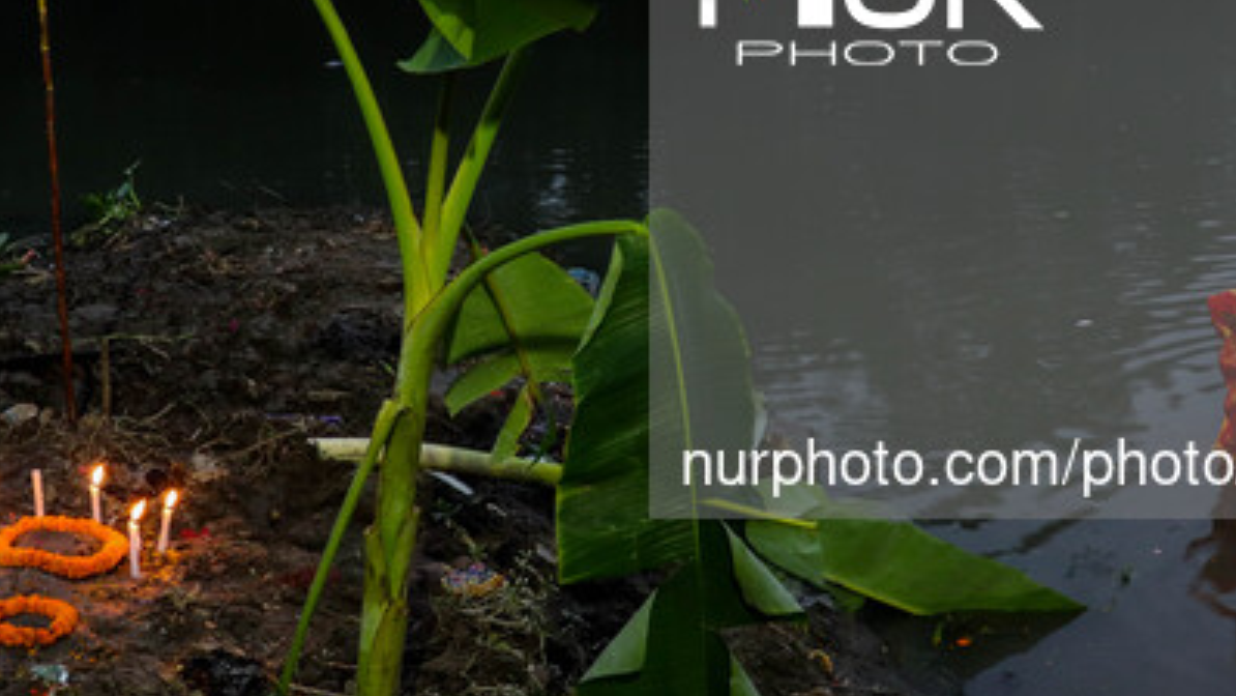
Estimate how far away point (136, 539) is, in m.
3.63
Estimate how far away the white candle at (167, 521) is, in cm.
373.4
